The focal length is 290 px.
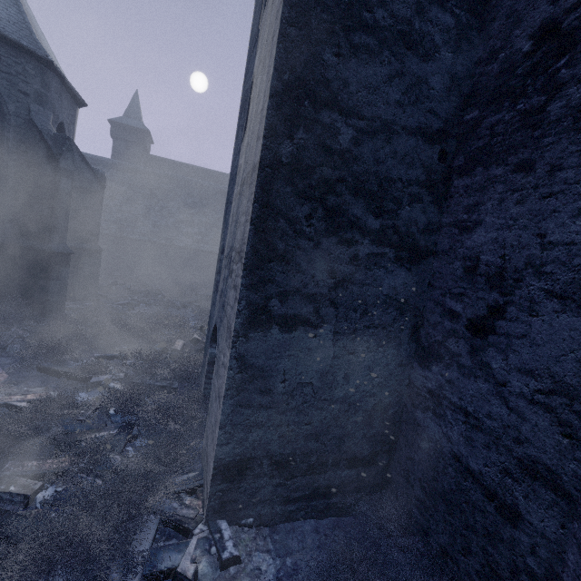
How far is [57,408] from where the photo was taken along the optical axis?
181 inches

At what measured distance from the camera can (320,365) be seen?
3449 millimetres

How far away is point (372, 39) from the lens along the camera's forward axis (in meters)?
3.14

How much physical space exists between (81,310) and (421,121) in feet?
35.4

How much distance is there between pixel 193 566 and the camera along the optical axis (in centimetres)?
282

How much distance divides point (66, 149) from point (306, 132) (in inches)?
340

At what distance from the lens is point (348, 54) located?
10.1ft

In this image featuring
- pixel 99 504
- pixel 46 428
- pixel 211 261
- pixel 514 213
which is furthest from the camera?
pixel 211 261

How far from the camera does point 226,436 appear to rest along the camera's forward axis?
3.19 m

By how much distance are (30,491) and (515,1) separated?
7.65 metres

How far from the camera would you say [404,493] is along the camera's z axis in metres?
3.75

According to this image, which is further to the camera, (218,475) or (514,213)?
(218,475)

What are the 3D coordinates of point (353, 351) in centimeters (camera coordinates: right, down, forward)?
(78, 75, 357)

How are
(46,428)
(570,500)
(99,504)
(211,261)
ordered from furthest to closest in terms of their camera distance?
(211,261) > (46,428) > (99,504) > (570,500)

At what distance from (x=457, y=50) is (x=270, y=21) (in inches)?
88.5

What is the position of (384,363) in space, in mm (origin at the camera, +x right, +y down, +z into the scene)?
(1210, 941, 3742)

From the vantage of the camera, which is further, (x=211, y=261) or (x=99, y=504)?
(x=211, y=261)

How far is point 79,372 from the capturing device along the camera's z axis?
5.87 metres

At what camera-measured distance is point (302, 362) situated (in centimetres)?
337

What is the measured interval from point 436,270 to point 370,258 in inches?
37.5

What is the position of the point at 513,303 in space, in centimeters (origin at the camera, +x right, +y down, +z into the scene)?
(214, 13, 279)

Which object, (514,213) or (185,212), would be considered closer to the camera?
(514,213)

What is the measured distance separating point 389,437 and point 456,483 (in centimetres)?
93
